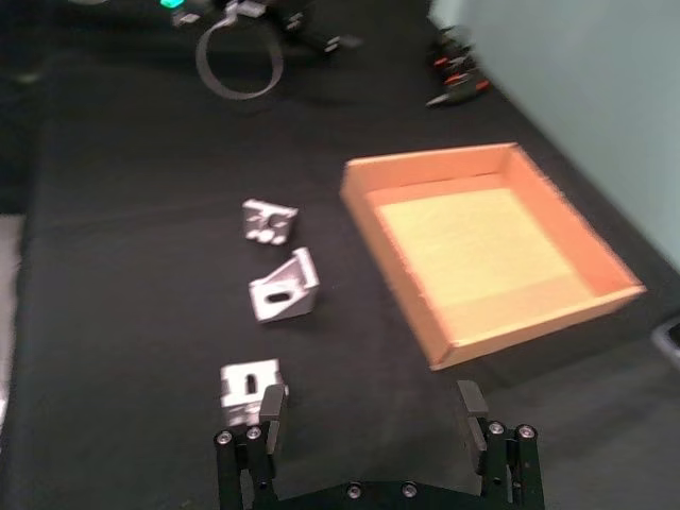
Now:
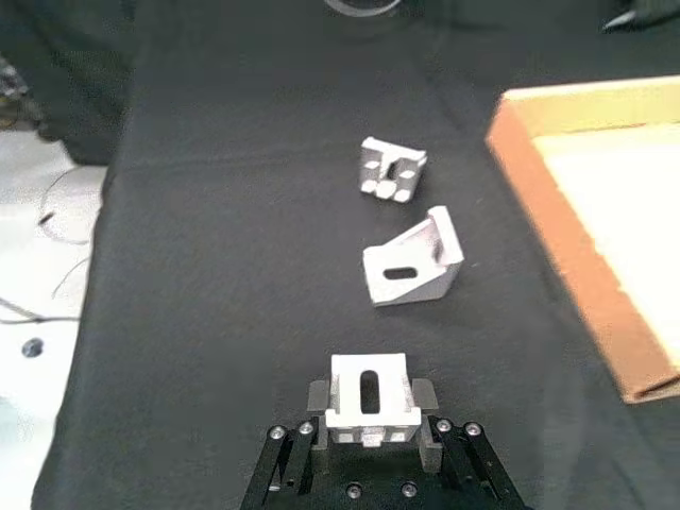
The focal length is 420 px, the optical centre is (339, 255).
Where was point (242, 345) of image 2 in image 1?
[160, 361]
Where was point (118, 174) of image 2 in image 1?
[35, 235]
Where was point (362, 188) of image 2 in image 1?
[247, 236]
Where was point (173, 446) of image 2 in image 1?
[109, 442]
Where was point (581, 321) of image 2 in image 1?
[406, 320]
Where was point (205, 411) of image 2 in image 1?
[134, 413]
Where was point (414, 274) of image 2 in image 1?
[287, 298]
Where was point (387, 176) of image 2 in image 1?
[267, 225]
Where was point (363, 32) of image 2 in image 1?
[245, 107]
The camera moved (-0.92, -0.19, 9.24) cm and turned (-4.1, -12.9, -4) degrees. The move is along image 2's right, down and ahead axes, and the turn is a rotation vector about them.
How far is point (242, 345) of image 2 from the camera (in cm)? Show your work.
Same point in image 1: (160, 361)
Lens distortion: small
With the camera's turn undone = (160, 361) rotated by (4.1, 12.9, 4) degrees = (260, 315)
Parallax in y = 315 - 345 = -30 px
Pixels from centre = 315 - 255 = 60 px
Depth = (focal length * move down - pixels from centre * move ahead) / parallax = (420 * (-0.19) - 60 * 9.24) / (-30) = (-79.8 - 554.4) / (-30) = -634.2 / (-30) = 21.1 cm
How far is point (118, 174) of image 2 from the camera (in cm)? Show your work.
Same point in image 1: (35, 235)
Lens distortion: small
With the camera's turn undone = (35, 235) rotated by (4.1, 12.9, 4) degrees = (162, 193)
Parallax in x = 162 - 118 = 44 px
Pixels from centre = 162 - 339 = -177 px
Depth = (focal length * move right - pixels from centre * move ahead) / parallax = (420 * (-0.92) - (-177) * 9.24) / 44 = (-386.4 - (-1635.48)) / 44 = 1249.08 / 44 = 28.4 cm
